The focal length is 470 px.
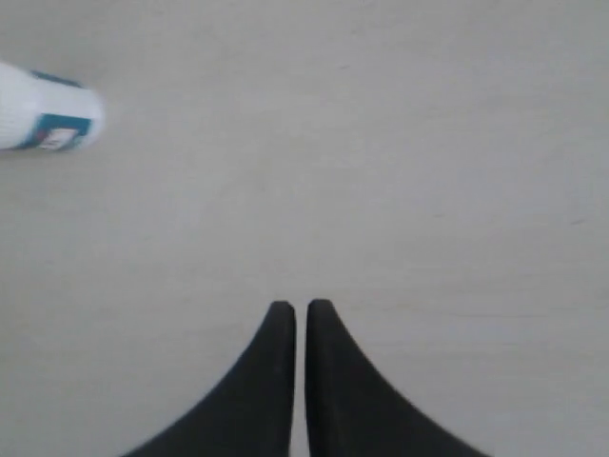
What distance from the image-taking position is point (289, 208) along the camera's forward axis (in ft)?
0.761

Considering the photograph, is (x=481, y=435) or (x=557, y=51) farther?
(x=481, y=435)

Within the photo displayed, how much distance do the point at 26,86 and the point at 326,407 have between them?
7.45 inches

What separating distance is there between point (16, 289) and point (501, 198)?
25.7cm

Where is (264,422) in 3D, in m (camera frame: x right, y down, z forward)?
(-0.006, 0.030, 0.067)

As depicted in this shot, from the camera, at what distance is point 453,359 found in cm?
22.4

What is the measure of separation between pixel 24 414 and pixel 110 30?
216mm

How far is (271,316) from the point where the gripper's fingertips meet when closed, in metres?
0.018

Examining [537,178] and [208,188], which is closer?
[537,178]

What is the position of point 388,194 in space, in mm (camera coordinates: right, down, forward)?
(41, -7, 223)

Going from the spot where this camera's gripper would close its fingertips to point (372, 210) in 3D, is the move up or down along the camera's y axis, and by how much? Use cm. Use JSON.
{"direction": "up", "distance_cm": 3.1}

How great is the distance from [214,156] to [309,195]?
0.052 m

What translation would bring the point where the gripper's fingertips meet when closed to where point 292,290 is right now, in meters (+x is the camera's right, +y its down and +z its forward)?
(-0.005, 0.009, 0.115)

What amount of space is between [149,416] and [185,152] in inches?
5.58

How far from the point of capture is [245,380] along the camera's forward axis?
0.080m

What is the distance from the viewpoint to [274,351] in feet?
0.294

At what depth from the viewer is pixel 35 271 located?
0.259 m

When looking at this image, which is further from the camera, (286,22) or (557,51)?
(286,22)

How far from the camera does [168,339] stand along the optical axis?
248 millimetres

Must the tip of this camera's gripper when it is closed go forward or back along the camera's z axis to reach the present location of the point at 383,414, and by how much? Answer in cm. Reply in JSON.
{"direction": "back", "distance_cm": 5.0}

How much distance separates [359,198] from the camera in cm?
22.5

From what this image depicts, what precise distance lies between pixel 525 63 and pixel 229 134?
0.139 metres

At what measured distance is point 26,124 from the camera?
7.75 inches

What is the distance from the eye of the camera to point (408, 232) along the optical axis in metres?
0.223

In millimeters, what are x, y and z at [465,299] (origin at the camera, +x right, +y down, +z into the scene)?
(76, 42, 221)
